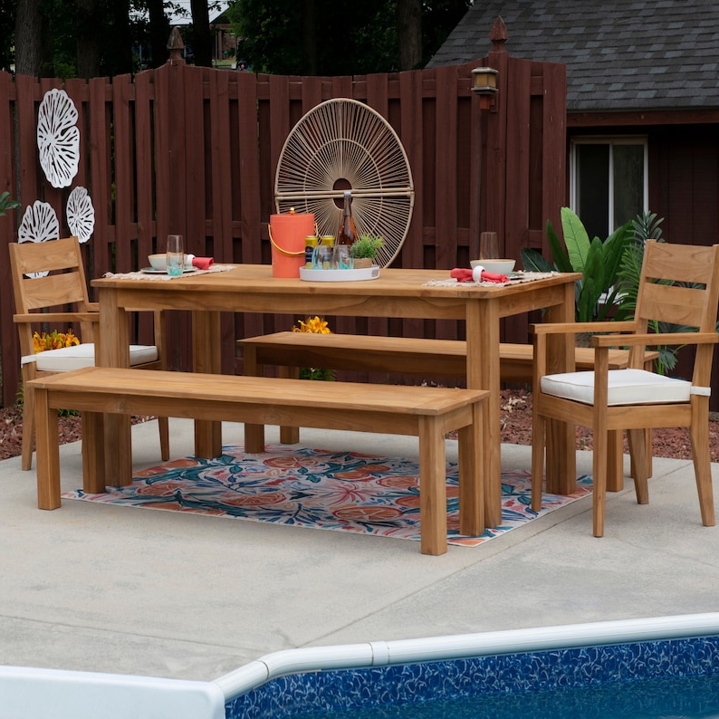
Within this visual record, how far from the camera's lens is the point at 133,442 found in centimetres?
693

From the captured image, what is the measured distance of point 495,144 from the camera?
8074 millimetres

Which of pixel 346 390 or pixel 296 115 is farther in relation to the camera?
pixel 296 115

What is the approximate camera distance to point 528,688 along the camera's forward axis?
11.9ft

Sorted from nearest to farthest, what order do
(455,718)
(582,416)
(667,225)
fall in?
(455,718)
(582,416)
(667,225)

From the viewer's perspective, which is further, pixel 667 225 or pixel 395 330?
pixel 667 225

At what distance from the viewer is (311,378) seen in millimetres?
8163

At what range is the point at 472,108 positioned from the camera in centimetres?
810

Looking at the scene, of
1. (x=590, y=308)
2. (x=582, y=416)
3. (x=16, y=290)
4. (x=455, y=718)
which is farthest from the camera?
(x=590, y=308)

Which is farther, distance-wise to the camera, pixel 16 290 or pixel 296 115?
pixel 296 115

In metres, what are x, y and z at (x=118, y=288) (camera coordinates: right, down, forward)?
(-1.08, -0.32, 5.72)

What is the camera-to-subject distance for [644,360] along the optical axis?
583cm

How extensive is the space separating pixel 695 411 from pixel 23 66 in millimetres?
11751

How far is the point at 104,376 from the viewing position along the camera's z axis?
5.51 metres

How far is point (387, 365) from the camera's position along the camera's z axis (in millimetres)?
6177

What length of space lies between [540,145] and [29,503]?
4.08 m

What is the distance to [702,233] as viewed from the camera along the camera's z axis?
33.8 ft

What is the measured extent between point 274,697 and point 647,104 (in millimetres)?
7585

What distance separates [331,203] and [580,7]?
4.32 meters

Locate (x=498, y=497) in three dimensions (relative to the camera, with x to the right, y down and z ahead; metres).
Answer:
(0.56, 0.56, 5.17)

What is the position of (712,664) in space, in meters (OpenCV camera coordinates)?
(1.03, 0.89, 3.76)

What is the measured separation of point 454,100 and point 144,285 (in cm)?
322

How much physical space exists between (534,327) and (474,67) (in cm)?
329
